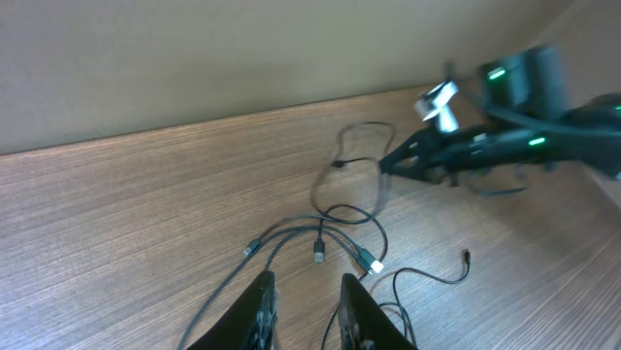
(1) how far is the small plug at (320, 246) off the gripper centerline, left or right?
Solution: Right: 14 millimeters.
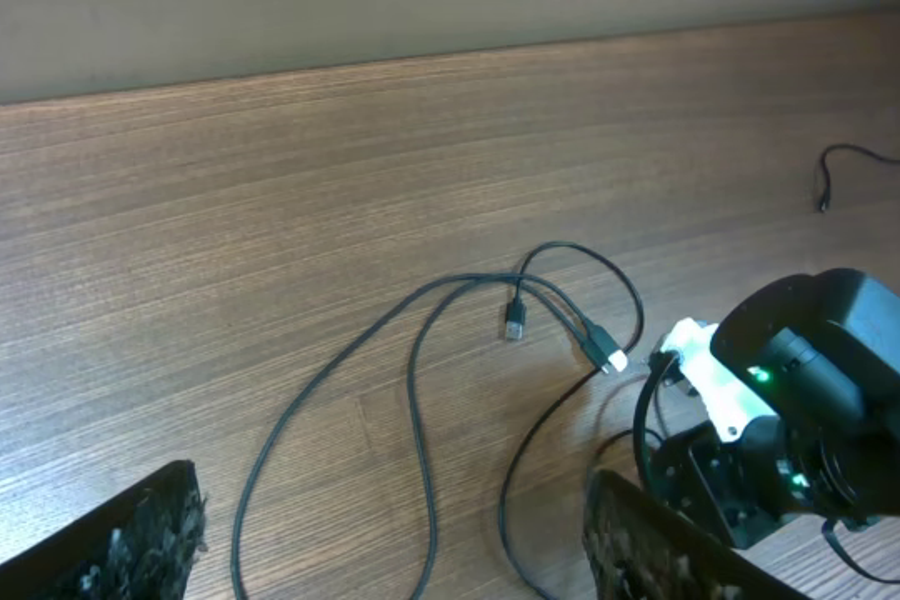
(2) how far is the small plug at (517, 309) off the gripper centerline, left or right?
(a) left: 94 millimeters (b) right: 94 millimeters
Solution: b
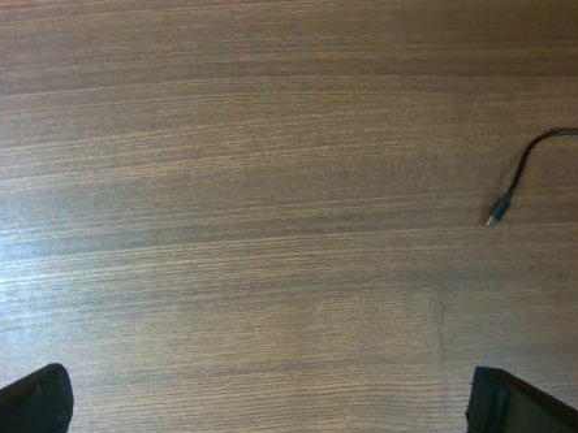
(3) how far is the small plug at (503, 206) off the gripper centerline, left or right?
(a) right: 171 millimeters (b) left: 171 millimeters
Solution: a
